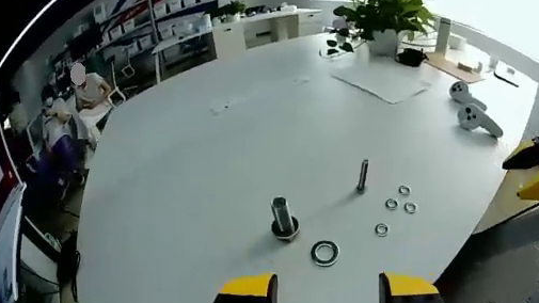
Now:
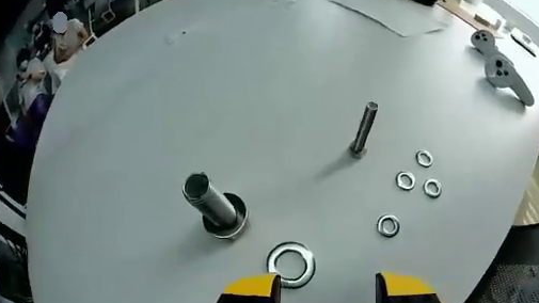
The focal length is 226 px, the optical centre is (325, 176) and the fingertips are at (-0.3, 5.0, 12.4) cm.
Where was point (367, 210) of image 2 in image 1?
[368, 222]
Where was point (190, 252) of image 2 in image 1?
[259, 251]
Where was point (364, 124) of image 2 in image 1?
[362, 173]
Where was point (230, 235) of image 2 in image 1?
[289, 236]
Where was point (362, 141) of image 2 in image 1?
[362, 183]
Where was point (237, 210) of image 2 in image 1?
[292, 222]
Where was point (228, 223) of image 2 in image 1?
[289, 229]
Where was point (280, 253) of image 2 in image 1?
[319, 247]
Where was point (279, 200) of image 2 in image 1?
[315, 219]
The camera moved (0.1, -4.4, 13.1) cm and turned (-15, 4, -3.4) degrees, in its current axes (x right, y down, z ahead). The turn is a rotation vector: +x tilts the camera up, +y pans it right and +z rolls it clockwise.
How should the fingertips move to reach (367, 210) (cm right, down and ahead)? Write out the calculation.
Same point in image 1: (368, 222)
Lens distortion: small
With the camera's turn undone = (368, 222) rotated by (15, -4, 3.4) degrees = (350, 164)
Parallax in y = 164 - 210 = -46 px
Pixels from centre = 164 - 176 = -12 px
Depth = (focal length · move down - pixels from centre · move ahead) / parallax = (226 · (-4.4) - (-12) · 13.1) / (-46) = (-994.4 - (-157.2)) / (-46) = -837.2 / (-46) = 18.2 cm
Right of the camera ≈ 3.5 cm
Down from the camera ≈ 2.9 cm
Offset = (right, down, depth) - fingertips = (3.5, 2.9, 18.2) - (-0.3, 5.0, 12.4) = (3.8, -2.1, 5.8) cm
Between the fingers? no
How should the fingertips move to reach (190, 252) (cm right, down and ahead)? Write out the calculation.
Same point in image 1: (259, 251)
Lens distortion: too large to triangulate
Depth ≈ 15.3 cm
Right of the camera ≈ -11.1 cm
Down from the camera ≈ 6.2 cm
Offset = (right, down, depth) - fingertips = (-11.1, 6.2, 15.3) - (-0.3, 5.0, 12.4) = (-10.8, 1.2, 2.9) cm
Between the fingers? no
